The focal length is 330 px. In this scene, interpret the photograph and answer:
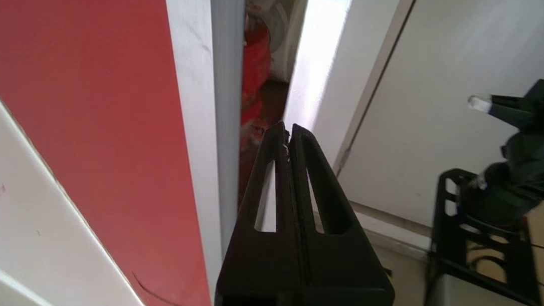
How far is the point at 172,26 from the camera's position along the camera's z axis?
156 millimetres

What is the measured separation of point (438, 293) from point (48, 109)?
0.53 m

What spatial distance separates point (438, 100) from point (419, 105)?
52 mm

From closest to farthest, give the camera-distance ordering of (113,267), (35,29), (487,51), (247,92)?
1. (35,29)
2. (247,92)
3. (113,267)
4. (487,51)

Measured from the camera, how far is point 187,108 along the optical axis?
0.639 ft

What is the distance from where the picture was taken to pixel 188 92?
185 mm

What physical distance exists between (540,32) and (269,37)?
2.171 feet

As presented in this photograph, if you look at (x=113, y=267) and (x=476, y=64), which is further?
(x=476, y=64)

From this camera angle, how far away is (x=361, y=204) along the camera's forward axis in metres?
1.38

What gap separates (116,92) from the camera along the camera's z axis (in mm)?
207

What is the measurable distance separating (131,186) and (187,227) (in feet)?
0.22

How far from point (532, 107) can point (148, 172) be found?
1.521 ft

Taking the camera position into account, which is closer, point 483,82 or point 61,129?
point 61,129

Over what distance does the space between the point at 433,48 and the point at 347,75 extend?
8.89 inches

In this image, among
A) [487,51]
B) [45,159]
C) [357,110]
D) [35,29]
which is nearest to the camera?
[35,29]

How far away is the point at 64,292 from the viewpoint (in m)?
0.43

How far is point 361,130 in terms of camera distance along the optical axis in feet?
3.57

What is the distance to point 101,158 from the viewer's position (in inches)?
10.86

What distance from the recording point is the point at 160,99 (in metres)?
0.20

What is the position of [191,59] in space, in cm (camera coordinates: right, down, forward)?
(-4.2, -4.9, 16.7)

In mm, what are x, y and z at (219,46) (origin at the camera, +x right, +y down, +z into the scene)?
(-26, -53, 161)

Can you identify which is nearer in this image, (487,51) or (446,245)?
(446,245)

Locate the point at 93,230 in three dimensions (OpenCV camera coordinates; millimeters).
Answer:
(-235, 101, 420)
